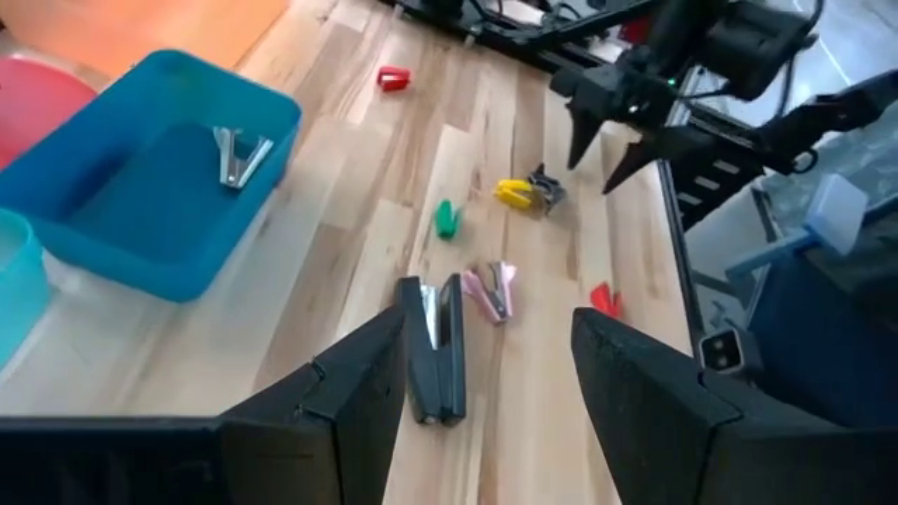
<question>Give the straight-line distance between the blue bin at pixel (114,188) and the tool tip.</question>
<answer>Around 38.5 cm</answer>
